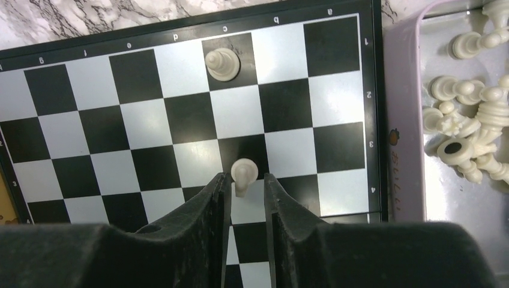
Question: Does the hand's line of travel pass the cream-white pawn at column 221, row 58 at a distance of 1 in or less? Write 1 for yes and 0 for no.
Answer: 0

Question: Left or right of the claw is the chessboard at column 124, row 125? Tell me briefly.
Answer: Confirmed: left.

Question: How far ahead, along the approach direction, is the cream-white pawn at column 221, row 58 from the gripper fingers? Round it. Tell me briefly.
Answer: It's 2 in.

